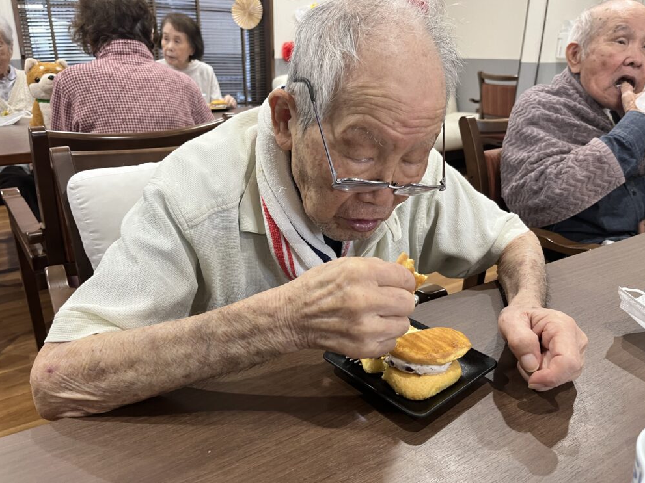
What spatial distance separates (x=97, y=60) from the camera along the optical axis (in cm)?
226

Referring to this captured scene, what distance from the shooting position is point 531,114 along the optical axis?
1931 millimetres

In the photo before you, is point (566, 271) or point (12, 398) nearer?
point (566, 271)

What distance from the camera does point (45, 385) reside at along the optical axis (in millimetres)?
804

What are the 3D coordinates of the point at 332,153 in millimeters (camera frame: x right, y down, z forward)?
(18, -154, 879)

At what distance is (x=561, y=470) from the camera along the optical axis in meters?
0.64

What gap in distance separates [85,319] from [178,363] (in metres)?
0.21

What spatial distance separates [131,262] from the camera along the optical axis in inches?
35.1

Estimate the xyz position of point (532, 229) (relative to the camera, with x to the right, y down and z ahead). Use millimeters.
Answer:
(801, -47, 1914)

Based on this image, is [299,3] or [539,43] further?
[299,3]

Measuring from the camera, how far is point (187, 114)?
2.40 m

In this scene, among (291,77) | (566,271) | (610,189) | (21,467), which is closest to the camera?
(21,467)

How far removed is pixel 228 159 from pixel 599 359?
0.80 meters

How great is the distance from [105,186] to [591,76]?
5.84 feet

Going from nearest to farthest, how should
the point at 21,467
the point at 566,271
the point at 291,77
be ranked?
the point at 21,467, the point at 291,77, the point at 566,271

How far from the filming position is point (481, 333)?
964 mm

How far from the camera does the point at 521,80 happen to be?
530cm

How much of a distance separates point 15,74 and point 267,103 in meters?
4.00

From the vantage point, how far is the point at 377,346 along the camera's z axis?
0.72 meters

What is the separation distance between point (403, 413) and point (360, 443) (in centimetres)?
9

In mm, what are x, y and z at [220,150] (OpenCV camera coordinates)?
(-213, -191, 1053)

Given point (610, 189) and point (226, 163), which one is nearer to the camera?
point (226, 163)

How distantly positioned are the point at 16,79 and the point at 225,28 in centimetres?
299
